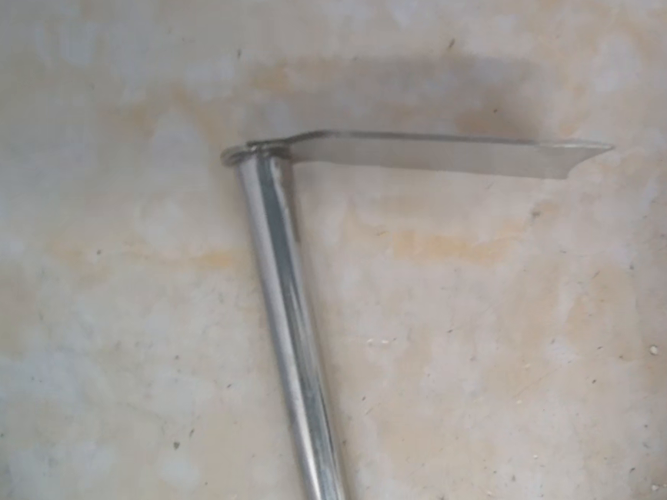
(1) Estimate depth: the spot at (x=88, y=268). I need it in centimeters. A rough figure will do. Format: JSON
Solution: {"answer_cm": 23}
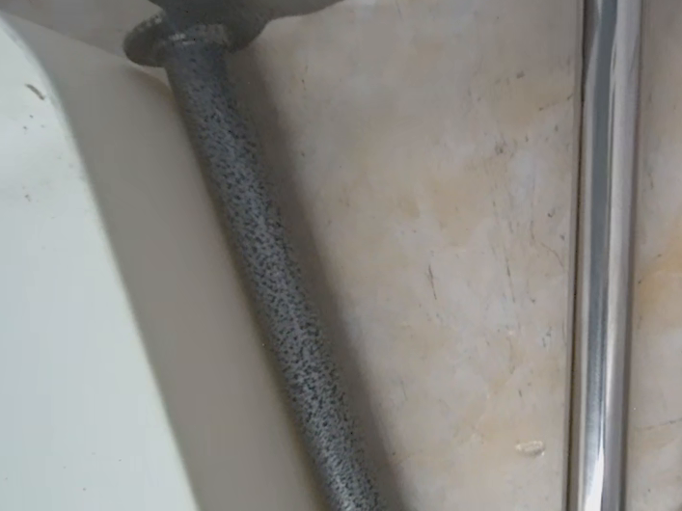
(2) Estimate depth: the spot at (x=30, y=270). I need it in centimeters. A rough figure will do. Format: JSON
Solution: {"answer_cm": 30}
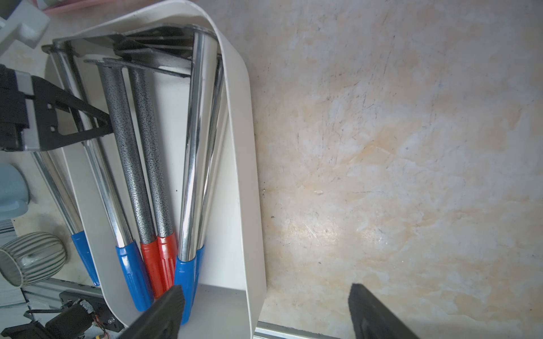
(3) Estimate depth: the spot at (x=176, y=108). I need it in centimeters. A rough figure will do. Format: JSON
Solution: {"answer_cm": 27}
